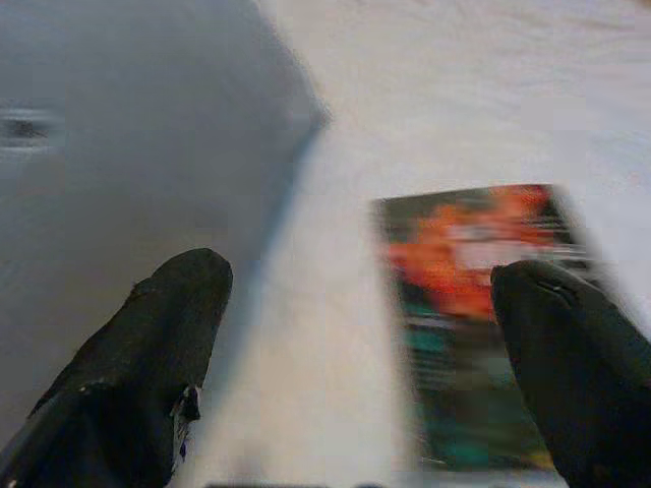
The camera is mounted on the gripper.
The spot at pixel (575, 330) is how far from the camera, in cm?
7.1
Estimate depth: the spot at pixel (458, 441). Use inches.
8.3
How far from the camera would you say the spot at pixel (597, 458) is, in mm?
65
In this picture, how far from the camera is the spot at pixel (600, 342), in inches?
2.6
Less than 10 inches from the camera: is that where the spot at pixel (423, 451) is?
Yes
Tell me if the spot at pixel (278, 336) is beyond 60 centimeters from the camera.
No
